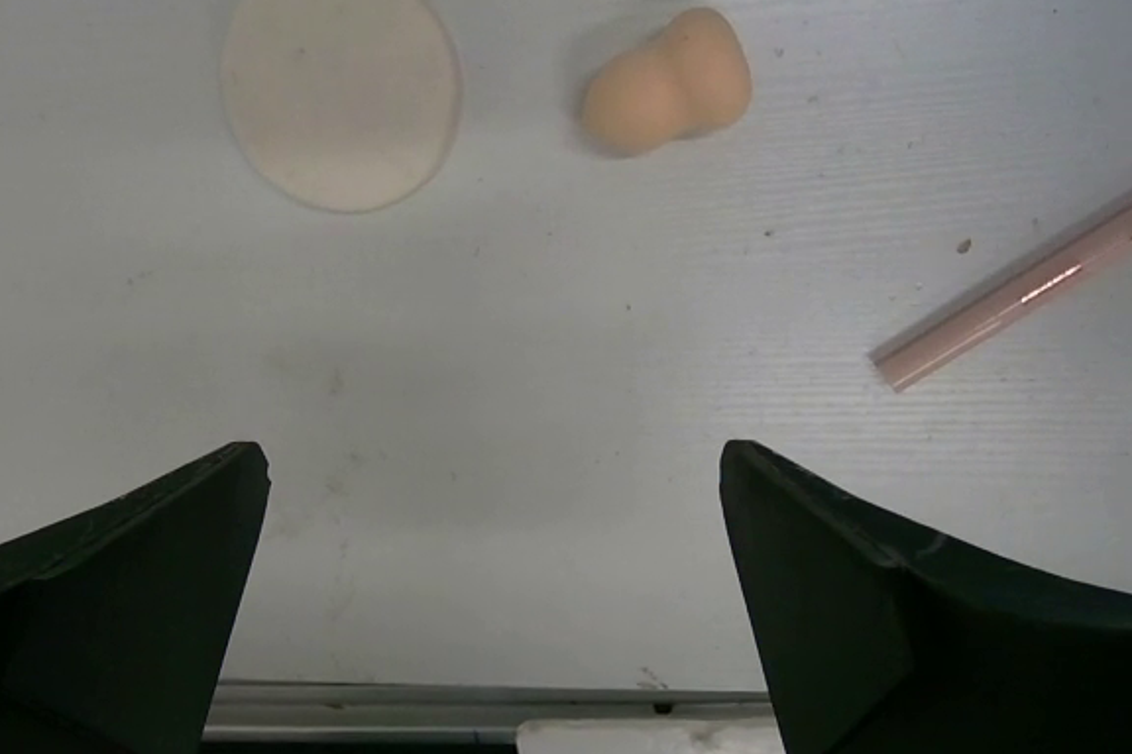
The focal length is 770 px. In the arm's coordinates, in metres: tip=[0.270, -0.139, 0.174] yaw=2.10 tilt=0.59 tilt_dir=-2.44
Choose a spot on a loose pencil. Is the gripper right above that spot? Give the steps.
Loose pencil: pixel (1015, 295)
Going straight down, the gripper lands at: (551, 289)
Offset right in the picture ≈ 0.172 m
Offset up in the picture ≈ 0.000 m
Picture right, in the arm's axes = (cos(yaw), sin(yaw)) = (cos(2.10), sin(2.10)) = (-0.505, 0.863)
Picture up, in the arm's axes = (-sin(yaw), cos(yaw)) = (-0.863, -0.505)
Move = offset right × picture right + offset up × picture up = 0.172 × (-0.505, 0.863) + 0.000 × (-0.863, -0.505) = (-0.087, 0.148) m
Target = tip + move = (0.270, -0.139) + (-0.087, 0.148) = (0.183, 0.009) m
Distance to move = √((-0.087)² + 0.148²) = 0.172 m
Lined up (within 0.02 m)? 0.172 ≥ 0.02, so no
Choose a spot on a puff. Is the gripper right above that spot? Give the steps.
Puff: pixel (340, 81)
Going straight down, the gripper lands at: (551, 289)
Offset right in the picture ≈ -0.075 m
Offset up in the picture ≈ 0.078 m
Picture right, in the arm's axes = (cos(yaw), sin(yaw)) = (cos(2.10), sin(2.10)) = (-0.505, 0.863)
Picture up, in the arm's axes = (-sin(yaw), cos(yaw)) = (-0.863, -0.505)
Move = offset right × picture right + offset up × picture up = -0.075 × (-0.505, 0.863) + 0.078 × (-0.863, -0.505) = (-0.029, -0.104) m
Target = tip + move = (0.270, -0.139) + (-0.029, -0.104) = (0.241, -0.243) m
Distance to move = √((-0.029)² + (-0.104)²) = 0.108 m
Lined up (within 0.02 m)? 0.108 ≥ 0.02, so no
